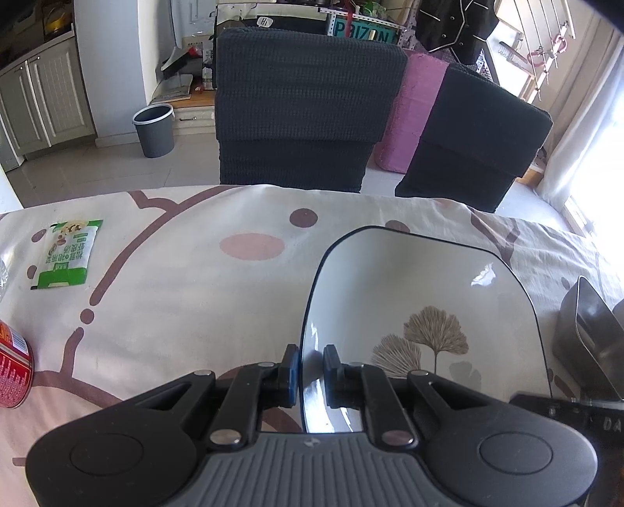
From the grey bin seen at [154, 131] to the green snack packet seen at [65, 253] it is one thousand four hundred eighty-three millimetres.
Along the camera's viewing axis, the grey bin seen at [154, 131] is one thousand two hundred sixty-eight millimetres out.
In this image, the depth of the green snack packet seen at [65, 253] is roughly two hundred one millimetres.
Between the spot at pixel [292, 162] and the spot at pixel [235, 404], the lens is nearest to the spot at pixel [235, 404].
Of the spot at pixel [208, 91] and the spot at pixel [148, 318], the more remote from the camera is the spot at pixel [208, 91].
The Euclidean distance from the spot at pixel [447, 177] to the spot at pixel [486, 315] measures seven hundred thirty-eight millimetres.
